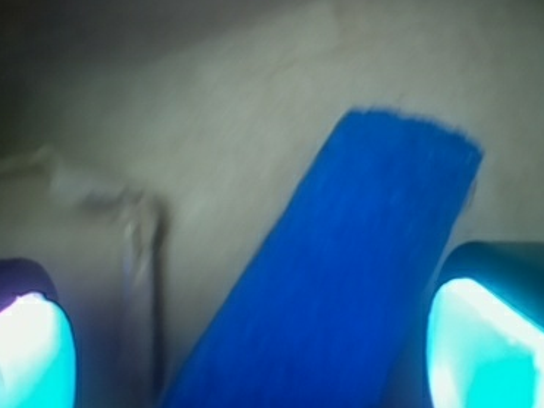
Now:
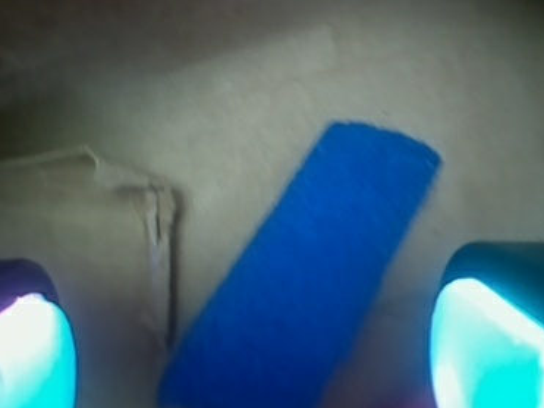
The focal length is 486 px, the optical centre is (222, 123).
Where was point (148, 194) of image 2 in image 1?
[123, 209]
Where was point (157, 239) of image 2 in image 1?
[140, 261]
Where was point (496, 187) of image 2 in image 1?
[536, 176]
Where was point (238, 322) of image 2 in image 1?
[241, 359]
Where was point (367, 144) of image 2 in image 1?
[387, 131]
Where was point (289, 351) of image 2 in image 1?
[308, 393]
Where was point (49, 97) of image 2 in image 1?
[7, 99]
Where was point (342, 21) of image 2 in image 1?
out of view
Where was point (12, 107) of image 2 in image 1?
out of view
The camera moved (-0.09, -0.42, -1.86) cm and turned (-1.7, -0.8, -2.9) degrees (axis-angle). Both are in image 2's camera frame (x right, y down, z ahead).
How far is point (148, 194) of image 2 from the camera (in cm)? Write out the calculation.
Match in image 1: (123, 209)
Lens distortion: small
Corrected for the turn = (123, 209) rotated by (1.7, 0.8, 2.9) degrees = (127, 189)
Parallax in x = 127 - 148 = -21 px
Pixels from centre = 127 - 222 = -95 px
Depth = (focal length × move right - pixels from centre × move ahead) / parallax = (486 × (-0.09) - (-95) × (-1.86)) / (-21) = (-43.74 - 176.7) / (-21) = -220.44 / (-21) = 10.5 cm
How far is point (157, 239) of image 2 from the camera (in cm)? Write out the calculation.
Match in image 1: (140, 261)
Lens distortion: small
Corrected for the turn = (140, 261) rotated by (1.7, 0.8, 2.9) degrees = (141, 241)
Parallax in x = 141 - 157 = -16 px
Pixels from centre = 141 - 222 = -81 px
Depth = (focal length × move right - pixels from centre × move ahead) / parallax = (486 × (-0.09) - (-81) × (-1.86)) / (-16) = (-43.74 - 150.66) / (-16) = -194.4 / (-16) = 12.2 cm
